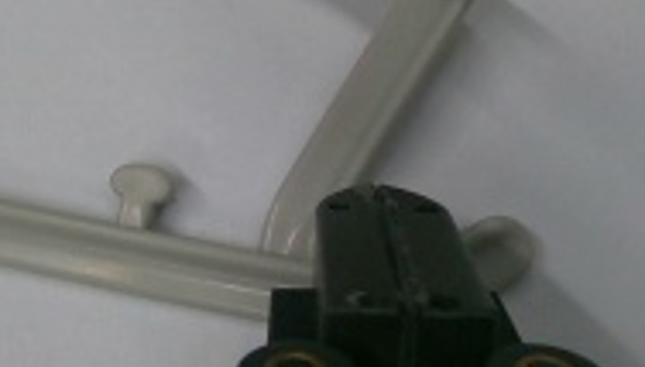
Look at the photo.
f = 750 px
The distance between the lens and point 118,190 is 12.3 centimetres.
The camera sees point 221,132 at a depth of 12.6 centimetres.
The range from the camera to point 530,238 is 11.7 centimetres.
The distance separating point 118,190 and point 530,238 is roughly 6.7 centimetres.
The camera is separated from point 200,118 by 12.7 centimetres.
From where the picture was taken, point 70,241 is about 12.0 centimetres away.
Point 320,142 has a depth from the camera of 12.4 centimetres.
